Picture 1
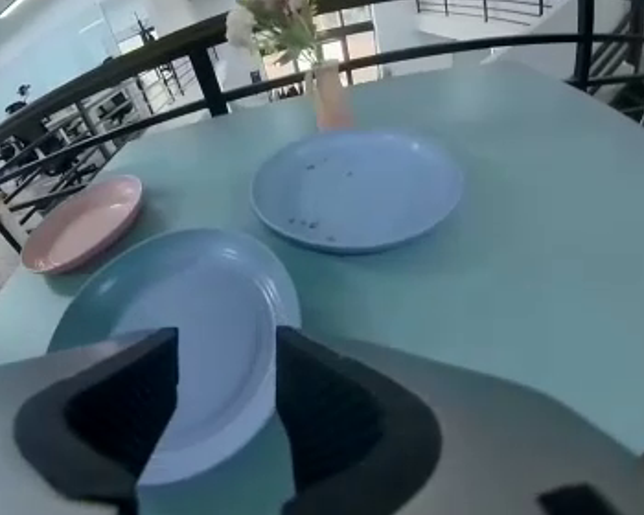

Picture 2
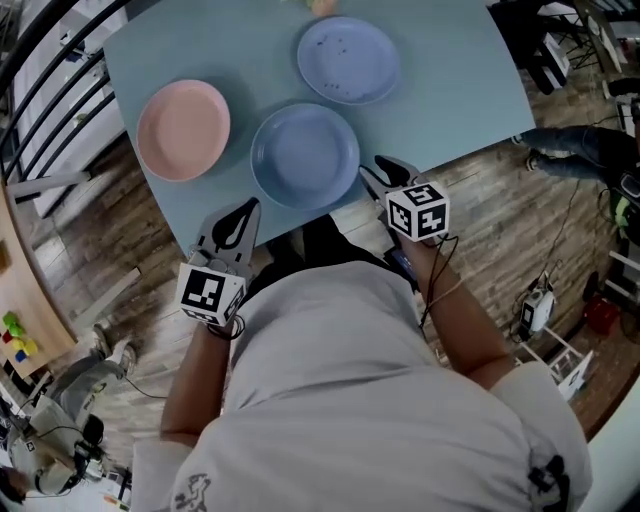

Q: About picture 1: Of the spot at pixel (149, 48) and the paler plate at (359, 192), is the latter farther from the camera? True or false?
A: false
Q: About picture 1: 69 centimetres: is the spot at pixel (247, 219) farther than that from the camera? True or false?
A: false
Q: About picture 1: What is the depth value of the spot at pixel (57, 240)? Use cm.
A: 35.3
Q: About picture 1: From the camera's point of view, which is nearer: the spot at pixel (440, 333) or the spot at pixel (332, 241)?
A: spot at pixel (440, 333)
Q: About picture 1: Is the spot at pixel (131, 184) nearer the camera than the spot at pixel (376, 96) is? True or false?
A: true
